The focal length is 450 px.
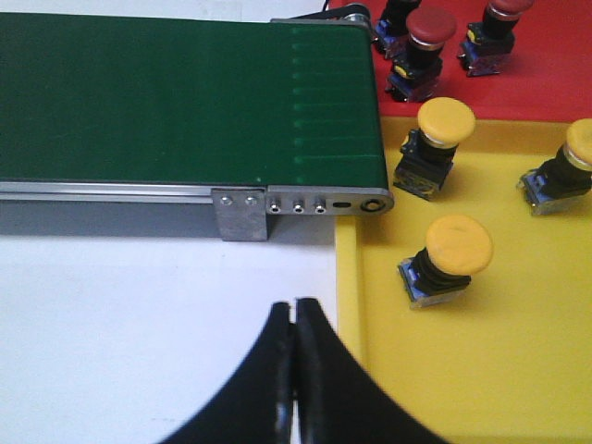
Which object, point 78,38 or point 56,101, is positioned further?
point 78,38

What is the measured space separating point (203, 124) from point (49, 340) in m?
0.172

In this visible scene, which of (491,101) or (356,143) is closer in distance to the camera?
(356,143)

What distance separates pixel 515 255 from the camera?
1.109 feet

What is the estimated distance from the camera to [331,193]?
280mm

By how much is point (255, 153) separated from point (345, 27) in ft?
0.448

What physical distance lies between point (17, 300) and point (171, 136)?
15.3 cm

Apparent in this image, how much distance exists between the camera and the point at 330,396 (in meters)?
0.072

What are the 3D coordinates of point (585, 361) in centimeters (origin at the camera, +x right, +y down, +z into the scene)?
(19.2, 9.8, 30.1)

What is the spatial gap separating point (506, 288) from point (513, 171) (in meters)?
0.106

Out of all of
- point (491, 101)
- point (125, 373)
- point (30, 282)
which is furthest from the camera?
point (491, 101)

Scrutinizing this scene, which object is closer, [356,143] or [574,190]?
[356,143]

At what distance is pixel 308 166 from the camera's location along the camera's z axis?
0.290m

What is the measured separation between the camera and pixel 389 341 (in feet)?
0.997

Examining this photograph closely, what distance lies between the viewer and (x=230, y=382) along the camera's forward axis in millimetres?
77

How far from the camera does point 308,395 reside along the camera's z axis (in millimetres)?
79

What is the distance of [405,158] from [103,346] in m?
0.246

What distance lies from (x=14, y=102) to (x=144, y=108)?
0.085 meters

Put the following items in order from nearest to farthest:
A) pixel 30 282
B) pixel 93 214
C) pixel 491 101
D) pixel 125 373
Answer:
1. pixel 125 373
2. pixel 30 282
3. pixel 93 214
4. pixel 491 101

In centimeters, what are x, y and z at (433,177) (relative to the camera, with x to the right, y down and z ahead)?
(10.3, -2.5, 33.6)

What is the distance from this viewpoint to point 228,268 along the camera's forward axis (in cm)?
32.7

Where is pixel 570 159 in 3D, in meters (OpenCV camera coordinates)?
(0.185, -0.035, 0.307)

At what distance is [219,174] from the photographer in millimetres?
284
